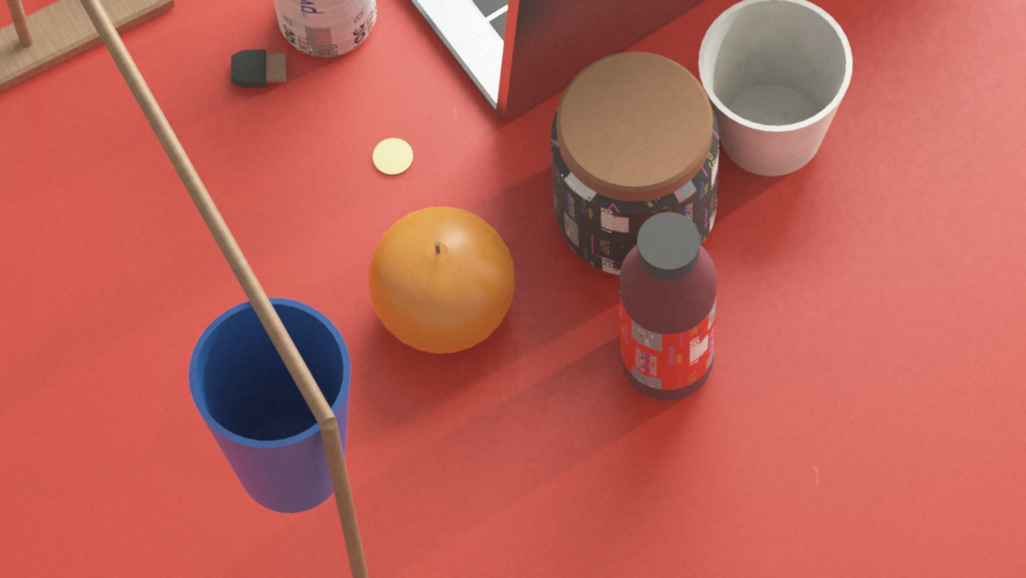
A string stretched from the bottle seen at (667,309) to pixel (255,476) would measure 1.0 feet.
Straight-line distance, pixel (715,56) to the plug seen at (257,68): 0.8 feet.
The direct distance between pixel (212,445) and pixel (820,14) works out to 1.2 feet.
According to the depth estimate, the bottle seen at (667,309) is 5.9 feet from the camera.
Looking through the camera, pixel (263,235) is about 6.4 feet away.
